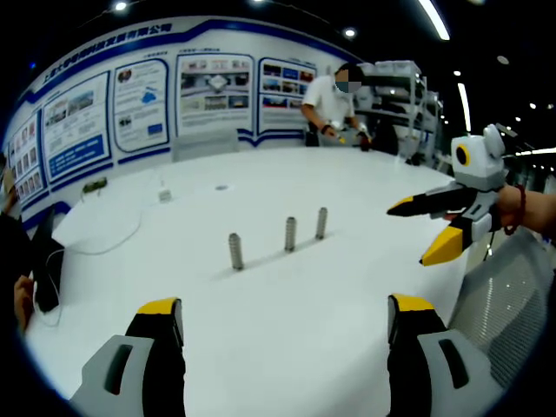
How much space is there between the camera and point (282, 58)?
1.866 m

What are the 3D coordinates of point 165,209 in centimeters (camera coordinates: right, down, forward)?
(-29.6, -0.8, 40.3)

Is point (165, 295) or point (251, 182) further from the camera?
point (251, 182)

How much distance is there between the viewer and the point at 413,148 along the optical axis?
1.741 m

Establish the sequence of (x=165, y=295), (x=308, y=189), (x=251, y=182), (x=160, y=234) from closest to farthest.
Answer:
(x=165, y=295)
(x=160, y=234)
(x=308, y=189)
(x=251, y=182)

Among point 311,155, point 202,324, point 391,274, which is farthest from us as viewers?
point 311,155

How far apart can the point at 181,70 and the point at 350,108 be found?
1857mm

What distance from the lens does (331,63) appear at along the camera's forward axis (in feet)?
7.341

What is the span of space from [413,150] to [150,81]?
315.5cm

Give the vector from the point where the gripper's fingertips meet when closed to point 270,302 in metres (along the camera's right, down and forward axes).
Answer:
(-0.017, 0.050, 0.088)

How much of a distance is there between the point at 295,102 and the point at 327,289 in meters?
2.679

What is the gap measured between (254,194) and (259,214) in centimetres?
11.5

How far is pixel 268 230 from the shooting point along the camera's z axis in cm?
34.2

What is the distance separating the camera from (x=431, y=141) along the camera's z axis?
2567 mm

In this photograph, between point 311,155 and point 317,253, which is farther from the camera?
point 311,155

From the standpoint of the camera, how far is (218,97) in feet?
5.799

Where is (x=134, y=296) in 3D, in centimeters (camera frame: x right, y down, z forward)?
(-20.8, 11.8, 17.7)

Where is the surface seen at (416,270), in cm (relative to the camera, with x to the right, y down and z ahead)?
(22.5, 9.6, 23.6)

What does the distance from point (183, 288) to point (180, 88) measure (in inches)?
86.18

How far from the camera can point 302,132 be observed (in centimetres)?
259.6

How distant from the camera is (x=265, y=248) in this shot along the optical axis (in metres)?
0.295

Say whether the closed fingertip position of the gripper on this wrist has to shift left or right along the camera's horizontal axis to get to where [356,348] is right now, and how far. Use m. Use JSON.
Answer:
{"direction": "right", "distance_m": 0.075}

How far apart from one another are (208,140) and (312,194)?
2.743ft

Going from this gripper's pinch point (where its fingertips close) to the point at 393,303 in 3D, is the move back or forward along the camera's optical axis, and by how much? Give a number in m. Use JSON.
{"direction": "back", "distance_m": 0.036}

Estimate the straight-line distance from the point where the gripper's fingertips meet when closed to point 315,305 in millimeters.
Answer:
106

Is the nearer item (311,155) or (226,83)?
(311,155)

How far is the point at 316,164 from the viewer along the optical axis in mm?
826
